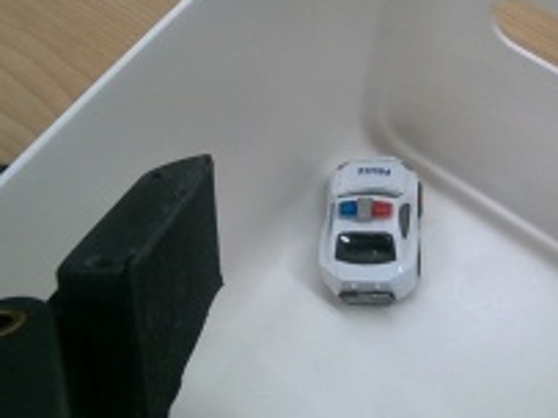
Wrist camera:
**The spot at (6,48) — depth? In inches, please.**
Around 14.0in.

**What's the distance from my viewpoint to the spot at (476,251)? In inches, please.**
About 10.1in.

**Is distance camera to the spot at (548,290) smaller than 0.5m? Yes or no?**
yes

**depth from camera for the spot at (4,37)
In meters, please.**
It's roughly 0.358m from the lens.

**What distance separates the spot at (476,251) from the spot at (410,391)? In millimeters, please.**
I'd say 66mm.

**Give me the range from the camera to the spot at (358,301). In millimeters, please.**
Looks like 252mm.

